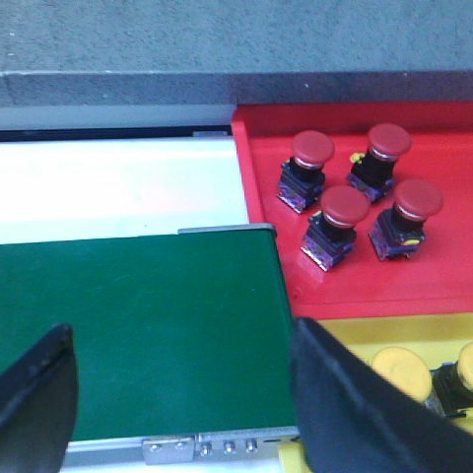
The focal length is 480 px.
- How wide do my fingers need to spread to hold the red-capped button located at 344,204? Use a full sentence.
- The estimated width of the red-capped button located at 344,204 is 3.6 cm.
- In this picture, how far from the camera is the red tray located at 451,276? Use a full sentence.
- The distance between the lens and the red tray located at 451,276 is 43.6 cm.
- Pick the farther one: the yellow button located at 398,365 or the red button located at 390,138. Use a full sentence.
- Between the yellow button located at 398,365 and the red button located at 390,138, the object deeper in the scene is the red button.
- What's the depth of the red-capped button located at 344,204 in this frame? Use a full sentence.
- The estimated depth of the red-capped button located at 344,204 from the camera is 38.8 cm.
